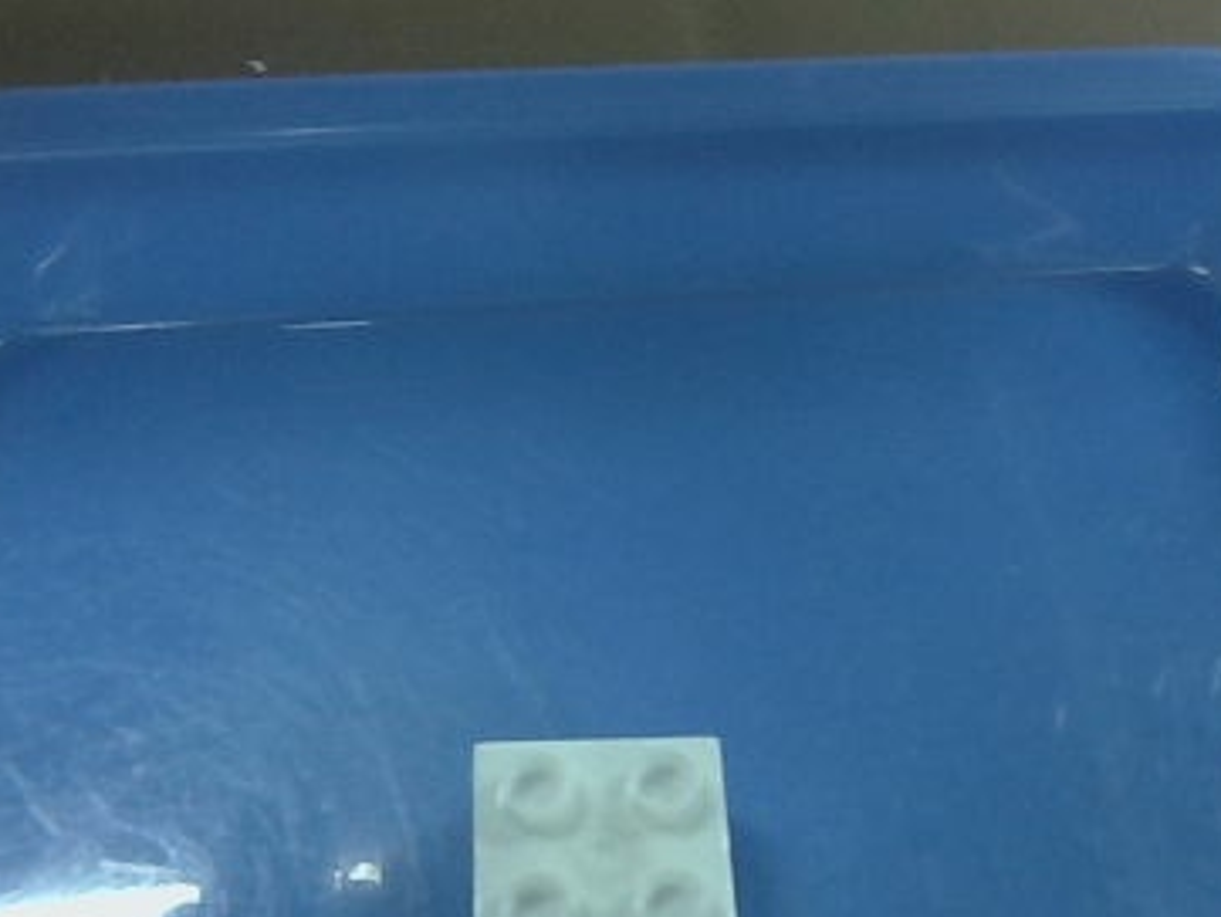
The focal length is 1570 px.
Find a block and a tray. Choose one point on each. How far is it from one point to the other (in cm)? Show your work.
Block: at (600, 901), depth ≈ 18.9 cm
Tray: at (1067, 451), depth ≈ 25.6 cm
Difference across the image ≈ 9.6 cm
Depth difference = 25.6 − 18.9 = 6.7 cm
Straight-line distance = √(difference across the image² + depth difference²) = √(9.6² + 6.7²) = 11.7 cm
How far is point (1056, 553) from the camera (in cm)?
24.6
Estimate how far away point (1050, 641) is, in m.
0.24
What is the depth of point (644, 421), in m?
0.25
